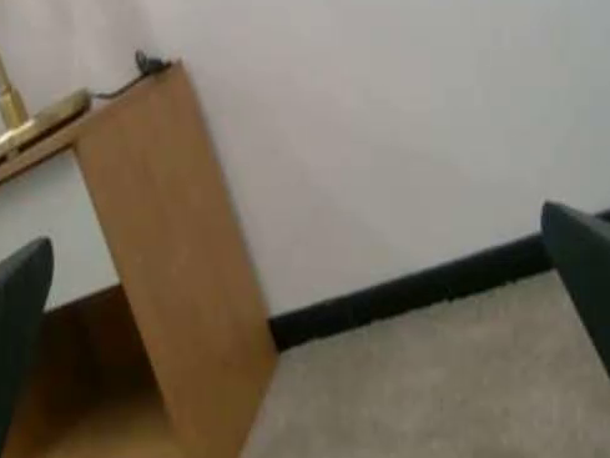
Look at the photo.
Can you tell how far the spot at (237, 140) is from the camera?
about 104.4 centimetres
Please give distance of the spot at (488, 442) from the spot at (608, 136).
about 38.4 centimetres
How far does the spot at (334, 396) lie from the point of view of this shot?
about 95.1 centimetres
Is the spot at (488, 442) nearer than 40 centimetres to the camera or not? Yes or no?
no
